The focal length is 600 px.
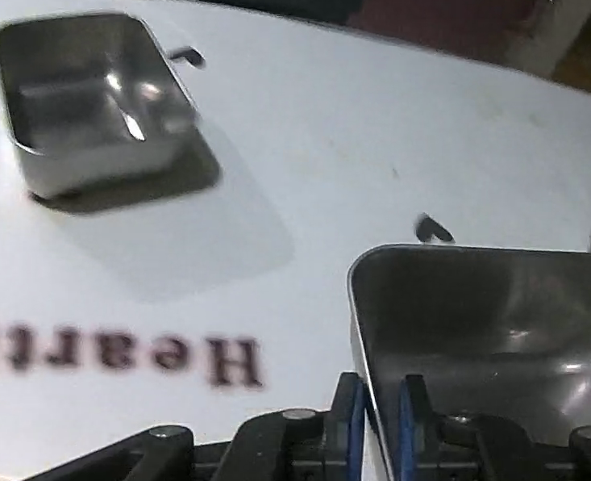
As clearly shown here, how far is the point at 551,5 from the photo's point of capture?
197.1cm

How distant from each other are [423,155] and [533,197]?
0.090 meters

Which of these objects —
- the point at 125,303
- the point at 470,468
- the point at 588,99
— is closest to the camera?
the point at 470,468

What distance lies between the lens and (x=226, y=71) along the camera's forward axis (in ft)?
1.368

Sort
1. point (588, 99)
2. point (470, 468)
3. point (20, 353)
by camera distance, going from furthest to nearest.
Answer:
point (588, 99), point (20, 353), point (470, 468)

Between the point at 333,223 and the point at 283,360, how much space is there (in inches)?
3.83

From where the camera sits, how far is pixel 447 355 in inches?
7.93

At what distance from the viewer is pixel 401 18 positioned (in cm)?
171.9

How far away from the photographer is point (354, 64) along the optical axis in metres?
0.471

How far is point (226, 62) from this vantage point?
1.384 feet

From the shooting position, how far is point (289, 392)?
0.876 feet

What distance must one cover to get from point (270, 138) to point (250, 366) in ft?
0.537

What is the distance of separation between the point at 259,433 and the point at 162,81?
10.60 inches

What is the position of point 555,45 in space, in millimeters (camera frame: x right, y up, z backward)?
(999, 777, -2130)

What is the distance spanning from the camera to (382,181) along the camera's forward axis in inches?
15.05

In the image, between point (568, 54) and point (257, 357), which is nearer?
point (257, 357)

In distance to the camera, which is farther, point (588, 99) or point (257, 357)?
point (588, 99)

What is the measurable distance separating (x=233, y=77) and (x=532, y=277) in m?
0.284

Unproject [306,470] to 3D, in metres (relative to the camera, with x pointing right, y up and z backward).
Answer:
(0.001, -0.038, -0.095)

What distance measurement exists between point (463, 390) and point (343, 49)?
355 millimetres

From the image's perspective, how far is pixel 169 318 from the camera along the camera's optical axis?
27.6 centimetres

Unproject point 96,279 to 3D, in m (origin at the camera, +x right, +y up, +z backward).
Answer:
(-0.095, -0.018, -0.277)

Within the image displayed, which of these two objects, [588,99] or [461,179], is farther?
[588,99]
